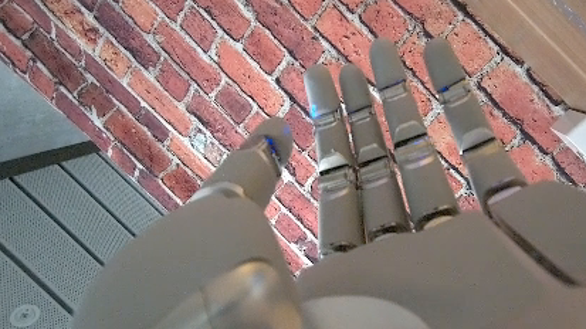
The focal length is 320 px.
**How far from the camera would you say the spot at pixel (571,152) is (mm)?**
That's 508 mm.

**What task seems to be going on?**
Unclear; the hand is holding nothing visible

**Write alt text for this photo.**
A grey robotic hand with its fingers extended in front of a red brick-patterned surface.

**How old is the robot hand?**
Can't tell from the photo

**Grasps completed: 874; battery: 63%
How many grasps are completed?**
874 grasps

